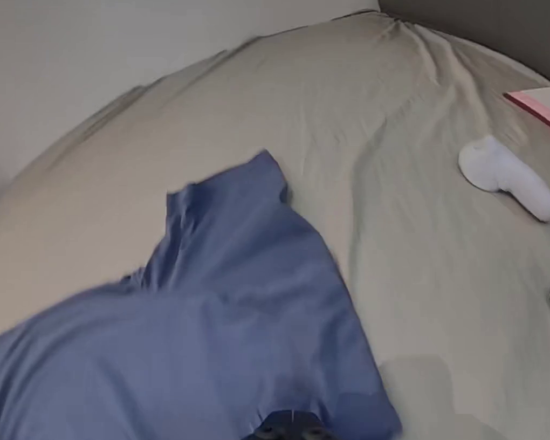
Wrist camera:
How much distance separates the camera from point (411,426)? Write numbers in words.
Six inches
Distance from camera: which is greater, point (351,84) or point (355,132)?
Point (351,84)
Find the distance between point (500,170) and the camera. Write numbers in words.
Eleven inches
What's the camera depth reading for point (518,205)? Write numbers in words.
Ten inches
